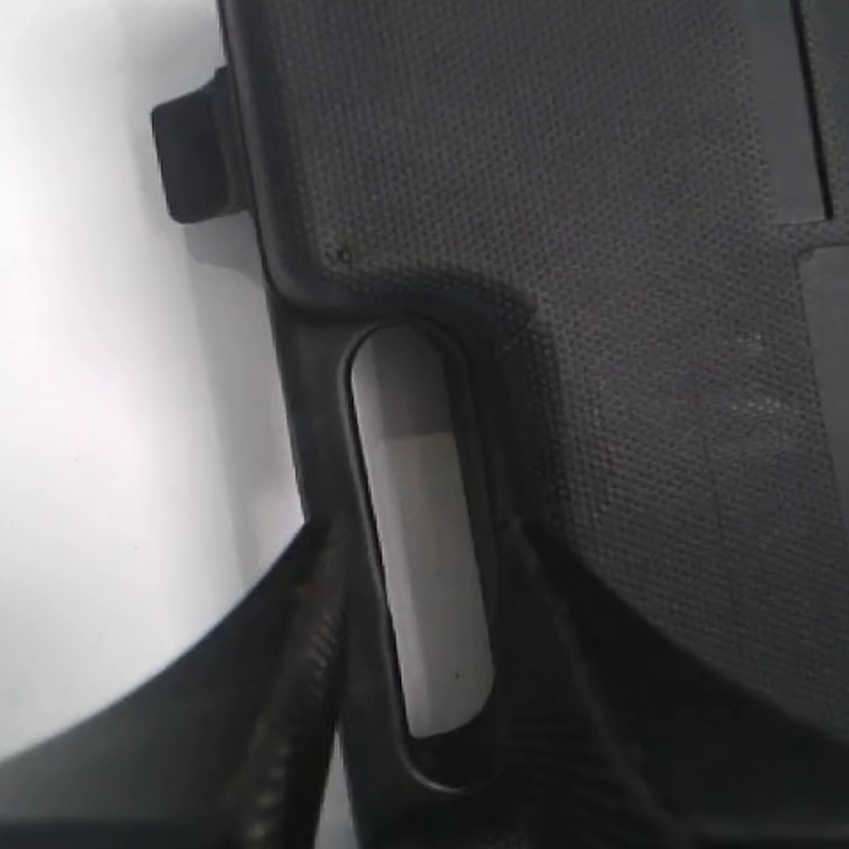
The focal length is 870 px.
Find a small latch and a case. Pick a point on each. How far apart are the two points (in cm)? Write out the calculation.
Small latch: pixel (193, 160), depth ≈ 19.7 cm
Case: pixel (616, 266), depth ≈ 17.8 cm
Difference across the image ≈ 9.5 cm
Depth difference = 19.7 - 17.8 = 1.9 cm
Total distance = √(difference across the image² + depth difference²) = √(9.5² + 1.9²) = 9.7 cm
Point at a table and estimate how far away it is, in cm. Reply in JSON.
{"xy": [15, 443], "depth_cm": 21.7}
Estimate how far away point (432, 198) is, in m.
0.17
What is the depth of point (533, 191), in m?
0.18
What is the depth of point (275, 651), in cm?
8.1
